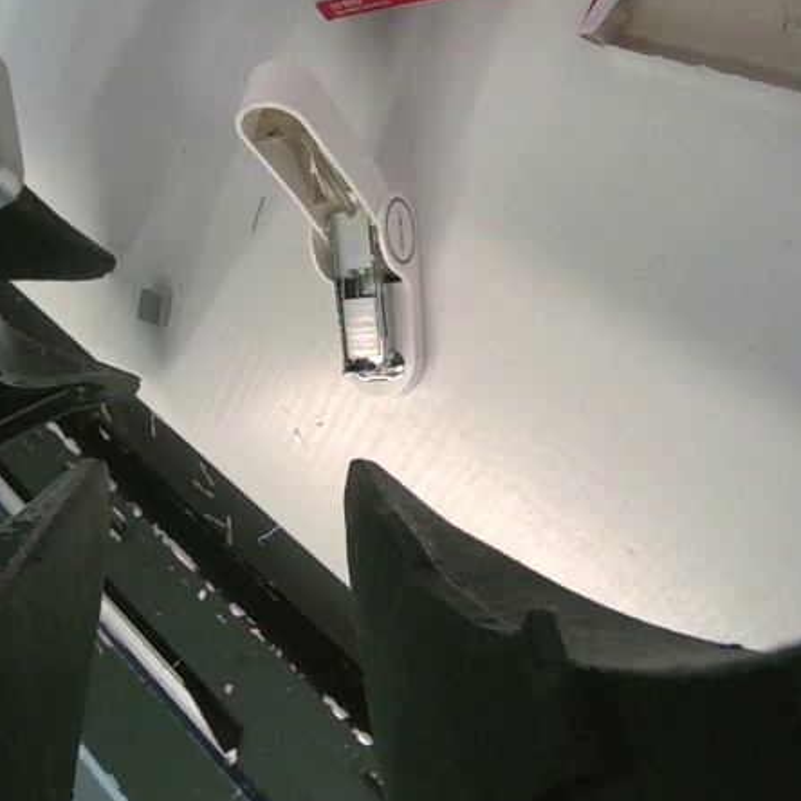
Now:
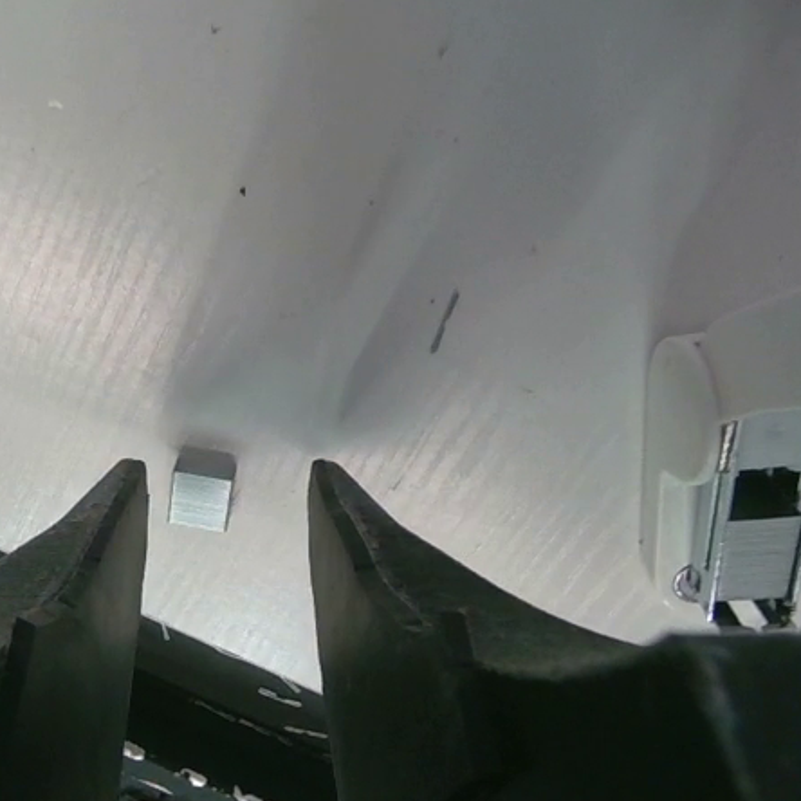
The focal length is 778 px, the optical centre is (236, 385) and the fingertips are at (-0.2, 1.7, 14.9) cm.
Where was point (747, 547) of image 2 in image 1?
[356, 318]
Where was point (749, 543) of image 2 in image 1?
[355, 315]
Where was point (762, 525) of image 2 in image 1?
[359, 303]
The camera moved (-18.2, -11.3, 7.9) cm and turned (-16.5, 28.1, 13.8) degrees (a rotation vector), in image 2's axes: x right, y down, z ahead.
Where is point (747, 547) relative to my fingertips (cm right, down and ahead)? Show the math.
Match in image 1: (356, 318)
Lens distortion: small
Corrected for the turn = (356, 318) rotated by (16.5, -28.1, -13.8) degrees = (-95, 86)
Disparity in x = -95 - 747 = -842 px
Pixels from centre = -95 - 236 = -331 px
Depth = (focal length · move right - pixels from centre · move ahead) / disparity = (778 · (-18.2) - (-331) · 7.9) / (-842) = (-14159.6 - (-2614.9)) / (-842) = -11544.7 / (-842) = 13.7 cm
Right of the camera = (x - centre x) · depth / focal length = (747 - 236) · 13.7 / 778 = 9.0 cm
Down from the camera = (y - centre y) · depth / focal length = (547 - 385) · 13.7 / 778 = 2.9 cm
From the fingertips = (right, down, depth) - fingertips = (9.0, 2.9, 13.7) - (-0.2, 1.7, 14.9) = (9.2, 1.2, -1.2) cm
Is that point where the fingertips would close? no
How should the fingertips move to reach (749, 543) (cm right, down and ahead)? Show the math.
Match in image 1: (355, 315)
Lens distortion: small
Corrected for the turn = (355, 315) rotated by (16.5, -28.1, -13.8) degrees = (-97, 83)
Disparity in x = -97 - 749 = -846 px
Pixels from centre = -97 - 236 = -333 px
Depth = (focal length · move right - pixels from centre · move ahead) / disparity = (778 · (-18.2) - (-333) · 7.9) / (-846) = (-14159.6 - (-2630.7)) / (-846) = -11528.9 / (-846) = 13.6 cm
Right of the camera ≈ 9.1 cm
Down from the camera ≈ 2.8 cm
From the fingertips = (right, down, depth) - fingertips = (9.1, 2.8, 13.6) - (-0.2, 1.7, 14.9) = (9.3, 1.1, -1.3) cm
Is that point where the fingertips would close? no
